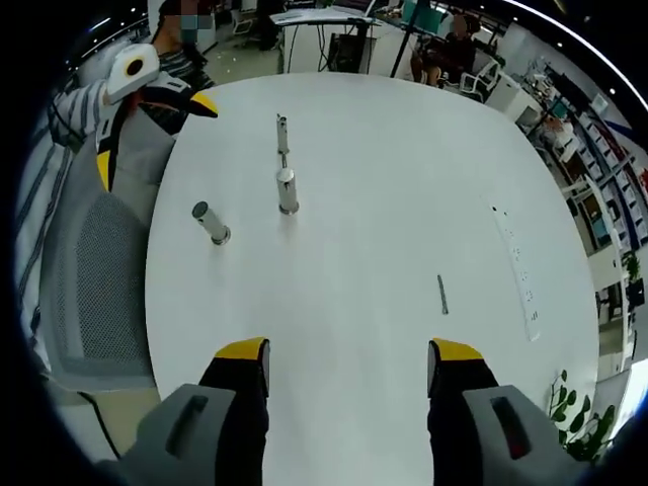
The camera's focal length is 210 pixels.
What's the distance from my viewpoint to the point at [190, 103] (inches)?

Relative to the camera, the point at [190, 103] sits at a depth of 6.6in.

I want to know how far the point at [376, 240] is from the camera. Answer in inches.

Measured from the camera, the point at [376, 240] is 10.3in away.

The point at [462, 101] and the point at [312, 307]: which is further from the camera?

Of the point at [462, 101] and the point at [312, 307], the one with the larger depth is the point at [462, 101].

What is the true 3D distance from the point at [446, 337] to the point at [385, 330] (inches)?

A straight line from the point at [446, 337] to the point at [385, 330] would be 3.3in long.

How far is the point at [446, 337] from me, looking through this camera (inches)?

From the lens, the point at [446, 337] is about 8.9in away.

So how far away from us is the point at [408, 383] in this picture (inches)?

Measured from the camera, the point at [408, 383] is 7.9in away.

